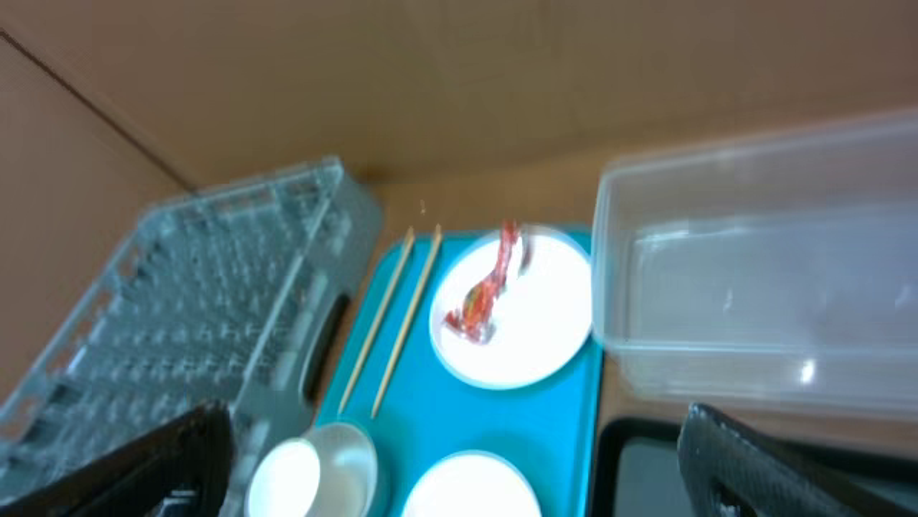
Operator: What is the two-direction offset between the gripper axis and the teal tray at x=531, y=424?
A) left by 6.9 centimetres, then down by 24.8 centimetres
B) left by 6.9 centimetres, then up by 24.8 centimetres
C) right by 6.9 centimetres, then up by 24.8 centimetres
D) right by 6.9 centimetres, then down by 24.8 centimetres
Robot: D
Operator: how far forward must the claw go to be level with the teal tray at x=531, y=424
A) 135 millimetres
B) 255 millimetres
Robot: B
